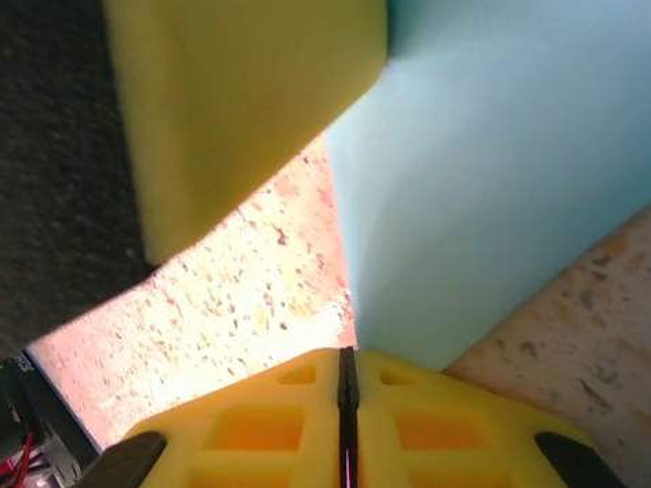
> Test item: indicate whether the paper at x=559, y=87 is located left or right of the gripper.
Right, judging by the image.
